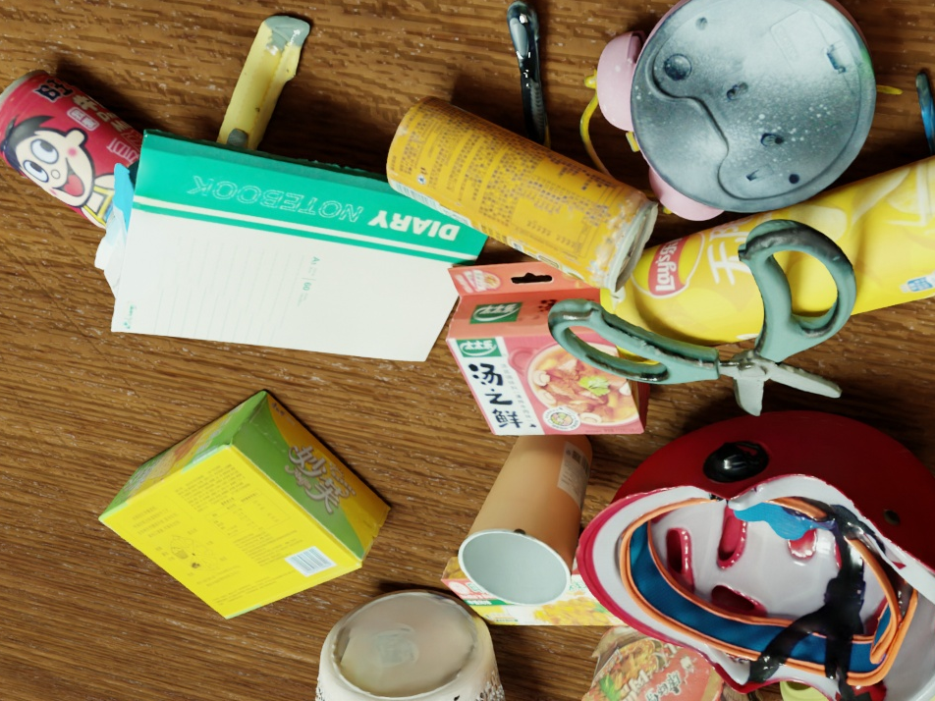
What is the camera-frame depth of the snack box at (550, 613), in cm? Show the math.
Edges: (442, 574), (622, 624)
Real size parallel to the image plane ~ 15.9 cm
Size in the image = sqrt((622 - 442)**2 + (624 - 574)**2) = 187 px
Focal length ~ 900 px
Depth = focal length * real size / size in the image = 900 * 15.9 / 187 = 76.5 cm
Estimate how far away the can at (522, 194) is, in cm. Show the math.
Edges: (394, 133), (643, 251)
Real size parallel to the image plane ~ 15.3 cm
Size in the image = sqrt((643 - 394)**2 + (251 - 133)**2) = 276 px
Depth = focal length * real size / size in the image = 900 * 15.3 / 276 = 49.9 cm
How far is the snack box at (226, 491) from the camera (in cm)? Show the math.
Edges: (176, 443), (323, 583)
Real size parallel to the image plane ~ 17.8 cm
Size in the image = sqrt((323 - 176)**2 + (583 - 443)**2) = 203 px
Depth = focal length * real size / size in the image = 900 * 17.8 / 203 = 78.9 cm
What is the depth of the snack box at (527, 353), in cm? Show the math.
Edges: (467, 384), (647, 385)
Real size parallel to the image plane ~ 11.9 cm
Size in the image = sqrt((647 - 467)**2 + (385 - 384)**2) = 180 px
Depth = focal length * real size / size in the image = 900 * 11.9 / 180 = 59.5 cm
